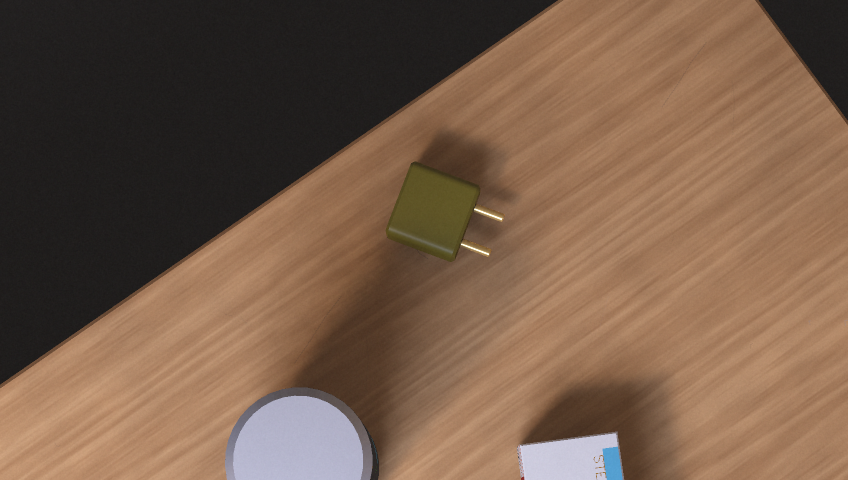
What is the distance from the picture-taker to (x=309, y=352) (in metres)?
1.070

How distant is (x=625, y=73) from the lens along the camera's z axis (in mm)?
1089

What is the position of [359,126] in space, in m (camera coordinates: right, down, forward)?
(-0.060, -0.105, 1.967)

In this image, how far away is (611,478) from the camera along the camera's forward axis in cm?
102.2

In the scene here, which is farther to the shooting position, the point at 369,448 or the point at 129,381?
the point at 129,381

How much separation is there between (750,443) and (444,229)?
188mm

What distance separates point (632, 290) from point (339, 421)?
0.661 ft

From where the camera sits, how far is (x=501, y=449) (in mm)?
1063

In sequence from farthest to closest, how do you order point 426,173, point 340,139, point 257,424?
point 340,139 > point 426,173 > point 257,424

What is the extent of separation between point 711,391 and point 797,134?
0.458 feet

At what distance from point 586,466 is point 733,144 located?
188 millimetres

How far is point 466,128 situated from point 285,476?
23.3cm

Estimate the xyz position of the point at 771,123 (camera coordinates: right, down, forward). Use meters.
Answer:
(0.178, -0.060, 1.085)

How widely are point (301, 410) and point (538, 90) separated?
238 mm

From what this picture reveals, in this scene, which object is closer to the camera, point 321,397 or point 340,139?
point 321,397

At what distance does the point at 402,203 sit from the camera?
1.055 metres

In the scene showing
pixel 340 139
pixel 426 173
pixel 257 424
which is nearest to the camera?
pixel 257 424

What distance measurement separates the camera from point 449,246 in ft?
3.450

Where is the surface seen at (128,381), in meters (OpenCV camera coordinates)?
(-0.149, 0.071, 1.069)

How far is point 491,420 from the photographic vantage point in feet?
3.495

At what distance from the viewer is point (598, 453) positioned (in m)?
1.024

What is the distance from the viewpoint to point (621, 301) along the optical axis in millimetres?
1073
